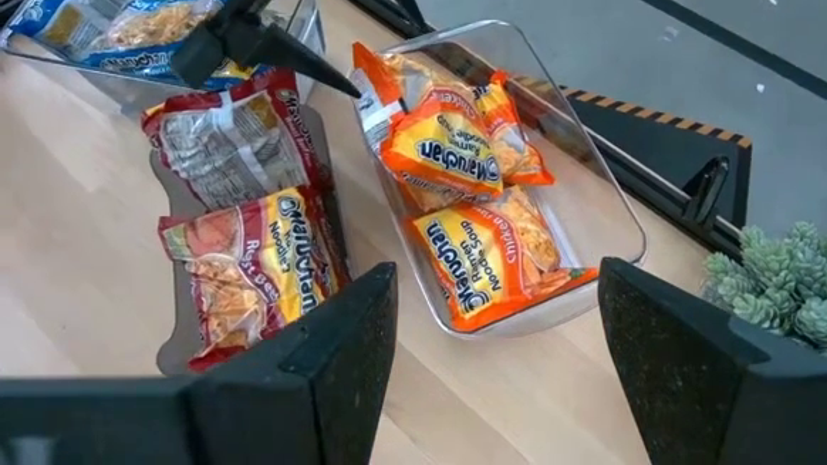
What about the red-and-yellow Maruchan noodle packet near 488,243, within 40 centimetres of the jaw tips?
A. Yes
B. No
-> A
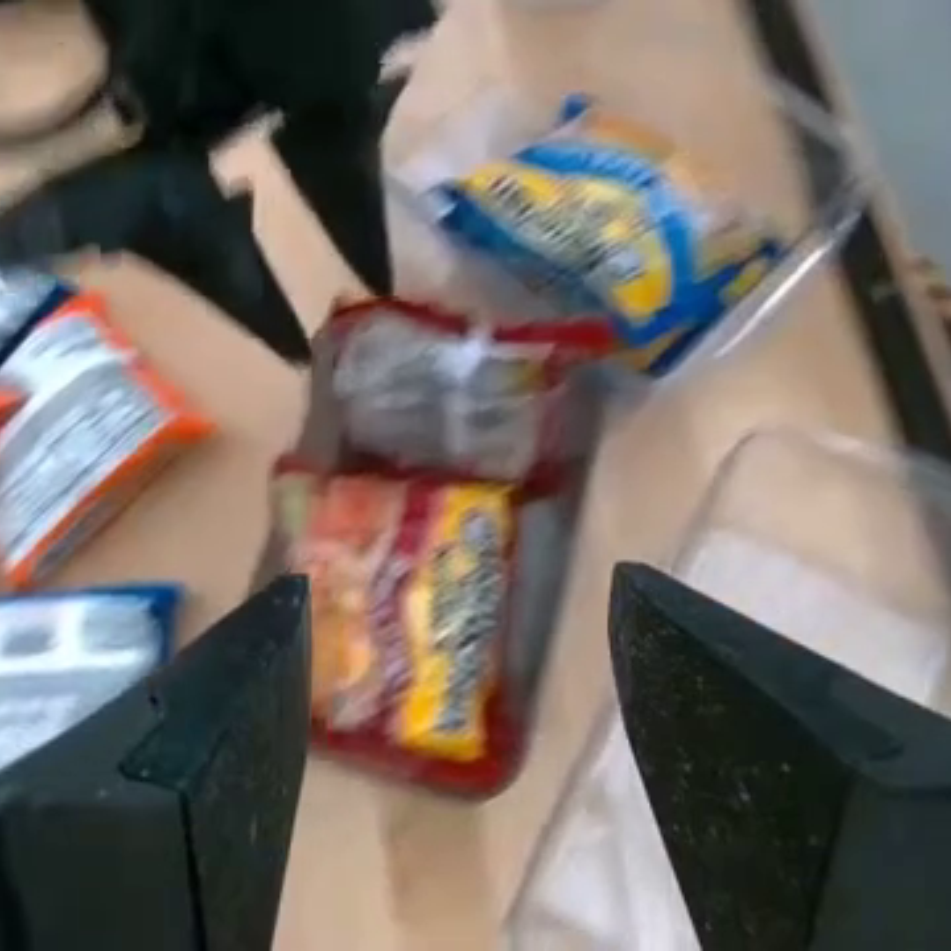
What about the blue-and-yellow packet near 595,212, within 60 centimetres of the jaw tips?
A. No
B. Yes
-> B
